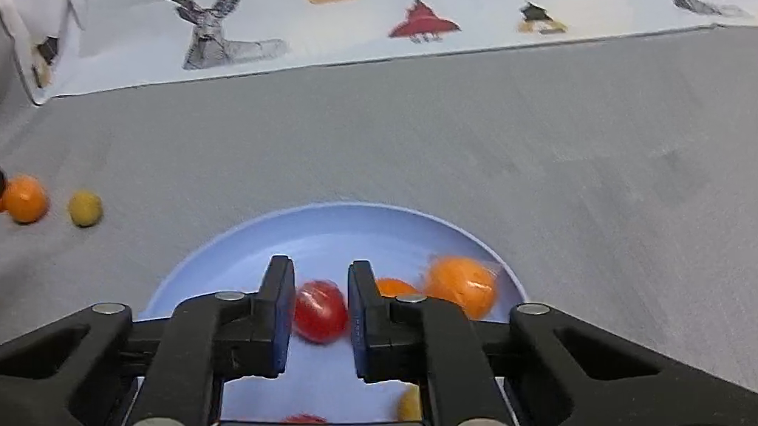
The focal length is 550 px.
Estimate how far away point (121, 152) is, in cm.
47.7
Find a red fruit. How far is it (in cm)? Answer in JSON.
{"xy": [321, 312], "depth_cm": 27.3}
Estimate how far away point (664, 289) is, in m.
0.265
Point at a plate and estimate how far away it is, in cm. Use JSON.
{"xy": [333, 235], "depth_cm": 33.7}
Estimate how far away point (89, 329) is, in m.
0.083
